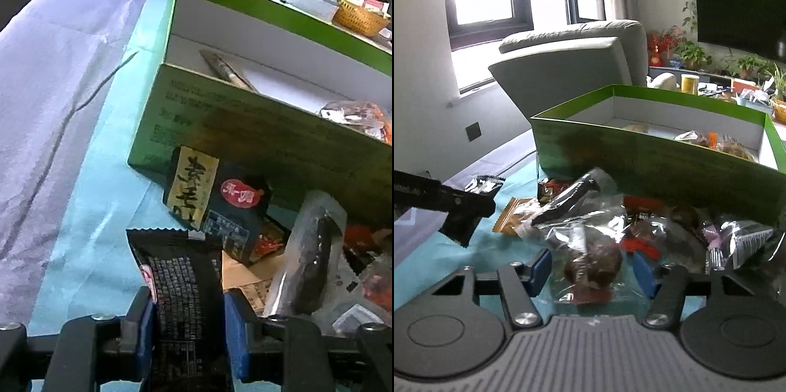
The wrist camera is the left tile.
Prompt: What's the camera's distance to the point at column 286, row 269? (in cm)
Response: ~20.7 centimeters.

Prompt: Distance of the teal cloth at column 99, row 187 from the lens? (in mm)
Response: ~233 millimeters.

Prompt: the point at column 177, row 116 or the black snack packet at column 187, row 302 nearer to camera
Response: The black snack packet at column 187, row 302.

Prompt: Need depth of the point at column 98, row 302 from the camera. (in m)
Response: ~0.184 meters.

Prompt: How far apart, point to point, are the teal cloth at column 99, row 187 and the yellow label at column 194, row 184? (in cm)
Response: ~5.2 centimeters.

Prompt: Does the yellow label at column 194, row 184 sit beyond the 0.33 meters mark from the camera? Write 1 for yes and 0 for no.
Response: 0

